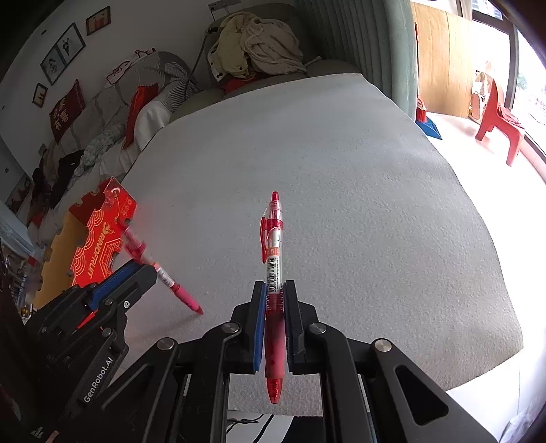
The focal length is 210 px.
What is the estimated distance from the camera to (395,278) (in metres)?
0.182

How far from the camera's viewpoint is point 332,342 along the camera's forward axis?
67 millimetres

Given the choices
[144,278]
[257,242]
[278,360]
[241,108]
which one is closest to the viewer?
[278,360]

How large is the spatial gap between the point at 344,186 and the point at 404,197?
8.2 cm

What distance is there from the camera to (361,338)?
0.162 m

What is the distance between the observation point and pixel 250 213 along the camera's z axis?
0.914 feet

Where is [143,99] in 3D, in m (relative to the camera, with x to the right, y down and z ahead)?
(-0.759, -0.773, 0.857)

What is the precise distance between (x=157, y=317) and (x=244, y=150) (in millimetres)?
315

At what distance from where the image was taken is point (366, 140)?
30.0cm

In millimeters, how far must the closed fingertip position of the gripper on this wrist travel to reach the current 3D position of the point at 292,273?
90

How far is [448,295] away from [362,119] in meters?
0.337

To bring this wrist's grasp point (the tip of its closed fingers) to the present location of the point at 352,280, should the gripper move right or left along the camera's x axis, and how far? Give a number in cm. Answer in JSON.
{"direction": "right", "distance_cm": 7.5}

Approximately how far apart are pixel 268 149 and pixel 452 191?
0.306 meters

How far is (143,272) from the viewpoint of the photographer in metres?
0.133

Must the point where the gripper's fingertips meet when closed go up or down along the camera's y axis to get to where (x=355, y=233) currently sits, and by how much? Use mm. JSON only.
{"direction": "up", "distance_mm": 36}

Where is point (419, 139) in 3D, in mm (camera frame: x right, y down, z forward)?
(251, -162, 274)

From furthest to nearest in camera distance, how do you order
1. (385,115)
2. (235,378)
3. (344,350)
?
(385,115) → (235,378) → (344,350)

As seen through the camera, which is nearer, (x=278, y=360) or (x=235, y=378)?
(x=278, y=360)

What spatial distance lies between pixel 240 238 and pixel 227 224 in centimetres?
3.2

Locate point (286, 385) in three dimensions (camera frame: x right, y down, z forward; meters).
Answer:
(0.011, 0.138, 0.155)

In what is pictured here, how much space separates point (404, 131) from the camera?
0.965 ft

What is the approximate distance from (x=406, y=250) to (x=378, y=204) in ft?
0.221

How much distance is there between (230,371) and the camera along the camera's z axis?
0.064m

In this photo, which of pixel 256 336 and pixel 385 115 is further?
pixel 385 115

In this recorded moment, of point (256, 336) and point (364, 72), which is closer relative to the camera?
point (256, 336)

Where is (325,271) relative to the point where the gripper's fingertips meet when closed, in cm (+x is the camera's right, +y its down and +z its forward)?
(5.0, 0.3, 7.9)

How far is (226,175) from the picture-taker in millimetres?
341
